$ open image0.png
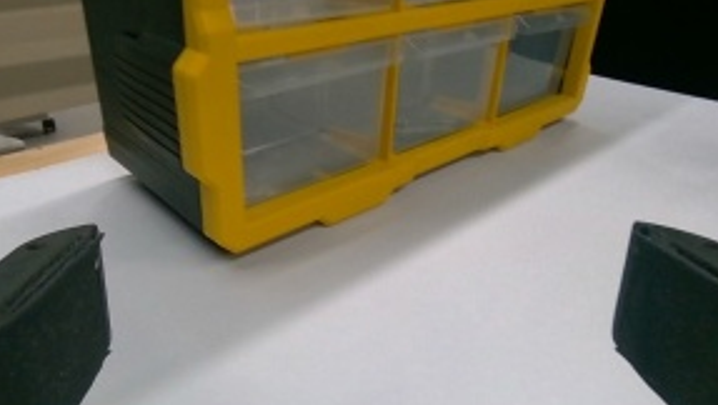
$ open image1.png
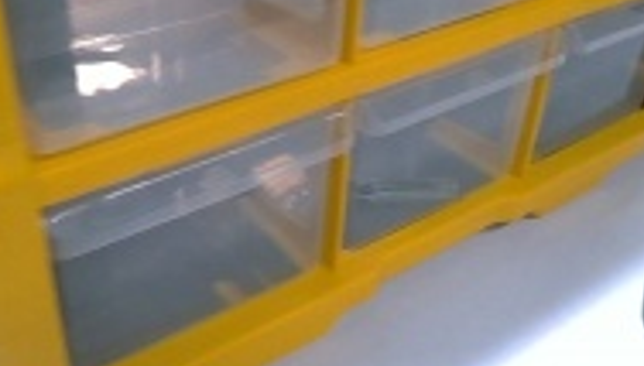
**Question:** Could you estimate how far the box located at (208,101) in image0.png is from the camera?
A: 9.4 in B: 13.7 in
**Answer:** A

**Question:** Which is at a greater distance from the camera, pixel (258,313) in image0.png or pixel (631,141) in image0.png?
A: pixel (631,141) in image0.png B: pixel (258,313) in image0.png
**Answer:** A

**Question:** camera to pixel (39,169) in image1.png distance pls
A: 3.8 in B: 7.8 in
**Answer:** B

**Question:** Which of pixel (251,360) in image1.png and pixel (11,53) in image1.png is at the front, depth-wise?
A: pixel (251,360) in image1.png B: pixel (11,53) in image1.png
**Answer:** B

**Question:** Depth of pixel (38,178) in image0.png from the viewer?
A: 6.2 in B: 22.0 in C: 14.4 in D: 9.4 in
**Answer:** C

